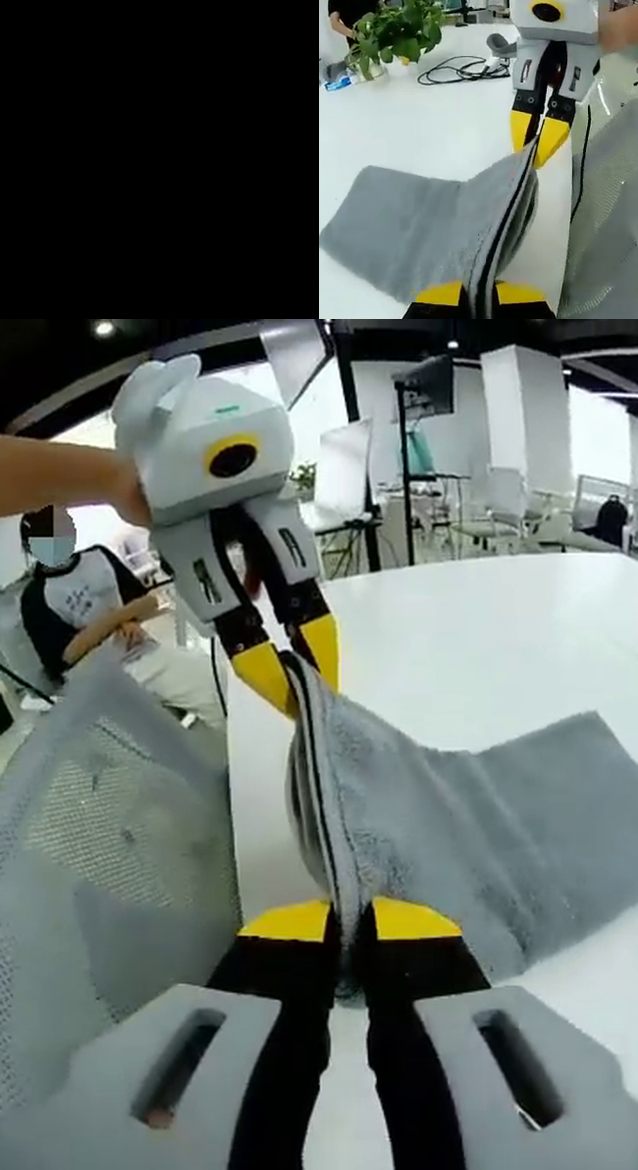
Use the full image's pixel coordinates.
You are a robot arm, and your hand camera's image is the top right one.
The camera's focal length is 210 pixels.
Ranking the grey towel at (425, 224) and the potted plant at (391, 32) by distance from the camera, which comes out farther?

the potted plant

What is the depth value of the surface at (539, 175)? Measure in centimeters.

34.1 centimeters

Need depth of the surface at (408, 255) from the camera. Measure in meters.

0.247 meters

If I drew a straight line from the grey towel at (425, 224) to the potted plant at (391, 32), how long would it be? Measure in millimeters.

608 millimeters

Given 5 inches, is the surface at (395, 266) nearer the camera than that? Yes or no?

no

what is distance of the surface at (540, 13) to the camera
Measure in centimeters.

14.7 centimeters

